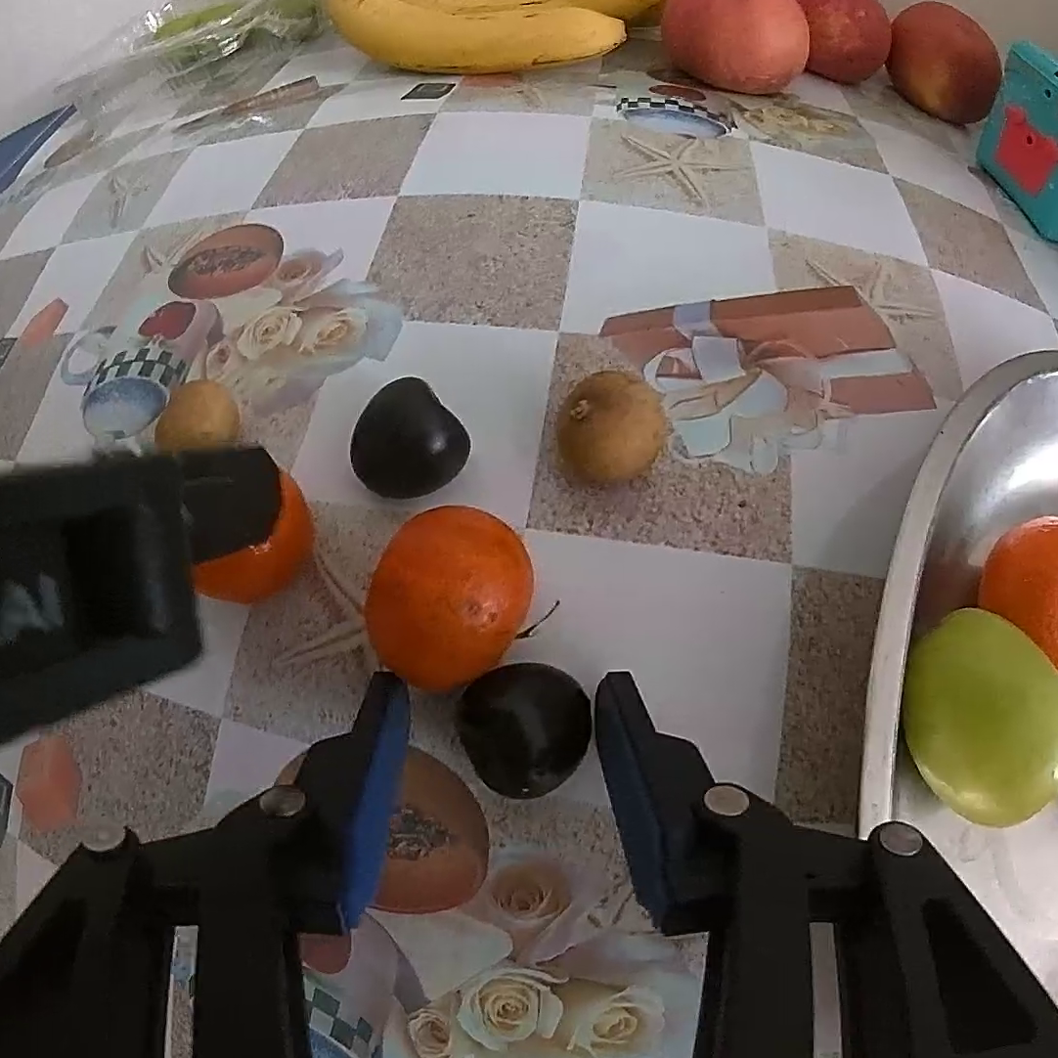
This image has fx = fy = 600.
Grasp planning: width of the dark plum at <525, 727>? Answer in a sentence.
It's about 26 mm across.
what depth is the dark plum at <525, 727> at
Tell me briefly.
Around 107 mm.
